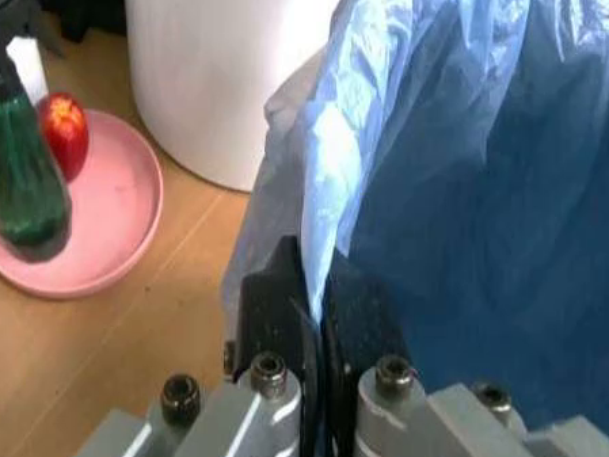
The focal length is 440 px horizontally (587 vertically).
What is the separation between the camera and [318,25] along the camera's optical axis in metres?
0.461

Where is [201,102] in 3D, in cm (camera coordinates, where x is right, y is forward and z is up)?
(-12.4, 52.8, 11.4)

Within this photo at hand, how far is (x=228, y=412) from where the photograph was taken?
0.076m

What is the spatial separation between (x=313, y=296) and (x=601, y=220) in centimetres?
17.1

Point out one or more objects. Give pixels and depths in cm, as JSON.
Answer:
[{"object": "pink dish", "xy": [110, 225], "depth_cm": 52.0}, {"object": "red fruit", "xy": [65, 132], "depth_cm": 48.8}, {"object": "green spray bottle", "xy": [22, 153], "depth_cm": 41.0}]

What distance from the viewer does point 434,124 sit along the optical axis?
0.182 metres

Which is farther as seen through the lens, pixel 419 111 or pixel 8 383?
pixel 8 383

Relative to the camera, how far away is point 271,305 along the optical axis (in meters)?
0.101

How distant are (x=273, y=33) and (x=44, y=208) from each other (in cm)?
27.9

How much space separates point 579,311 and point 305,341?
19.7cm

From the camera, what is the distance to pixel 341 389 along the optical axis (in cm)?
9.2

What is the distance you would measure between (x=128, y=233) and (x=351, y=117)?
1.510 ft

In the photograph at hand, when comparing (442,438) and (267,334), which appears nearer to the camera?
(442,438)

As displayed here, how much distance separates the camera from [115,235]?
517 mm

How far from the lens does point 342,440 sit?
0.095 metres

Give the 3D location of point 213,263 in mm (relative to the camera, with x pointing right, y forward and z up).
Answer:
(-115, 547, -34)

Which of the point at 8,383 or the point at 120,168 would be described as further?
the point at 120,168

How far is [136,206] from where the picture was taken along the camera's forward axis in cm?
54.1
